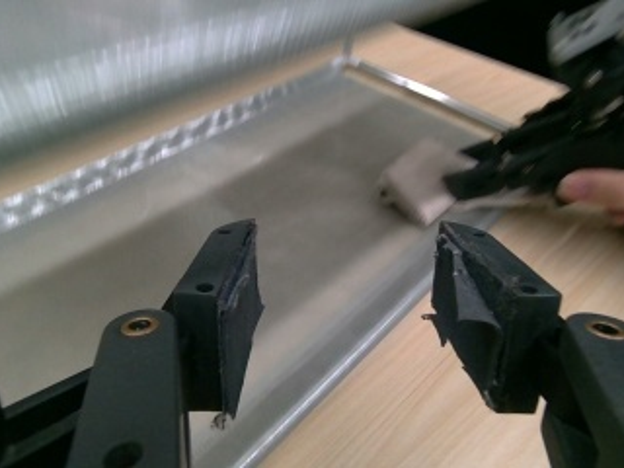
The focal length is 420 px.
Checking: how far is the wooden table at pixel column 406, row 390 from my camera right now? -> 0.221 m
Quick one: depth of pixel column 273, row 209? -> 0.317 m
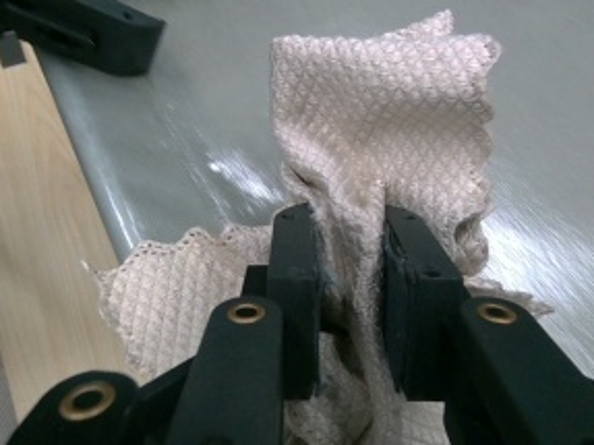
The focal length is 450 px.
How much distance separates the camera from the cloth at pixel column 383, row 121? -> 0.099 m
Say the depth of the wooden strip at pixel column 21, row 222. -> 0.327 m
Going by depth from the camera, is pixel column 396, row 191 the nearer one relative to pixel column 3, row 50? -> yes
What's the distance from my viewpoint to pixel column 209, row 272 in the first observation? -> 0.079 m
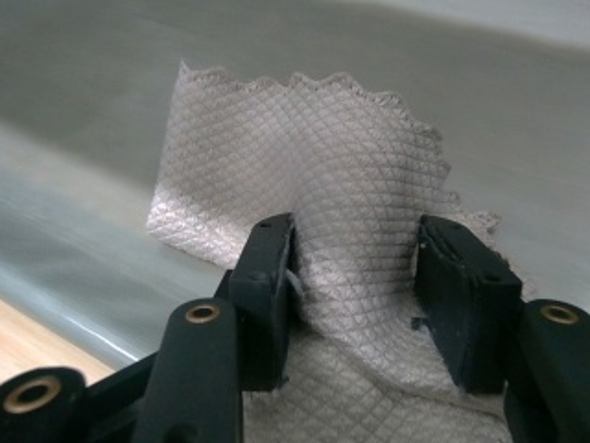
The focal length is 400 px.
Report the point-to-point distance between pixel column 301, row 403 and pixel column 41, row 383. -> 0.045 m
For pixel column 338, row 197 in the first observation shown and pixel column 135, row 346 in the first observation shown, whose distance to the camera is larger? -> pixel column 338, row 197 in the first observation shown
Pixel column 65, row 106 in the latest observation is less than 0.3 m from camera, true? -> yes
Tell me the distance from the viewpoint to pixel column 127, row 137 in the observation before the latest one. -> 0.158 m
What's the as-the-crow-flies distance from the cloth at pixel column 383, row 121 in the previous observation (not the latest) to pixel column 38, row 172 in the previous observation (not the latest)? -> 0.334 m
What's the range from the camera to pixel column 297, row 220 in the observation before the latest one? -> 0.094 m
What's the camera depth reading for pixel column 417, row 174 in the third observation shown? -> 0.100 m
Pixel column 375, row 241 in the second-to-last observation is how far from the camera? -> 0.090 m
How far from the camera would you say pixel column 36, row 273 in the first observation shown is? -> 0.266 m
